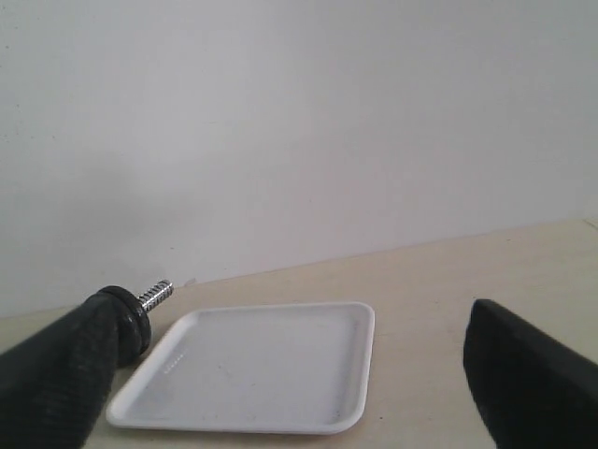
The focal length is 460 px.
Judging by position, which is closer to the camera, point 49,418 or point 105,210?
point 49,418

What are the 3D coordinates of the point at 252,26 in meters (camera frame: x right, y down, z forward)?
(-0.057, -0.229, 0.598)

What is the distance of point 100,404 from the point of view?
11.1 cm

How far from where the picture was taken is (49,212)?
0.69 meters

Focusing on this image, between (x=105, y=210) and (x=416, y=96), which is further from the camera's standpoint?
(x=105, y=210)

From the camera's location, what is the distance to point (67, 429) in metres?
0.10

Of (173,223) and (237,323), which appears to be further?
(173,223)

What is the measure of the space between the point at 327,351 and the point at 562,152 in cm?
43.2

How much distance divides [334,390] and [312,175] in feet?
1.02

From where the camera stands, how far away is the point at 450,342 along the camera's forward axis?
47.5cm

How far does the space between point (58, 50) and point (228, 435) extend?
0.52m

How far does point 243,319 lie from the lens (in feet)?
1.97

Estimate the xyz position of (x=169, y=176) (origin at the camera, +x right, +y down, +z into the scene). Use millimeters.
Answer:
(-185, -40, 669)

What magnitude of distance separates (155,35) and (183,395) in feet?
1.45

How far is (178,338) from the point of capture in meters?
0.59

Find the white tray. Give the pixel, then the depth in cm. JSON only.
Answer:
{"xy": [252, 364], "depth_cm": 50.7}

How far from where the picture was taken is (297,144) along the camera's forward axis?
2.127ft

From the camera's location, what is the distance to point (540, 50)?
60.0cm
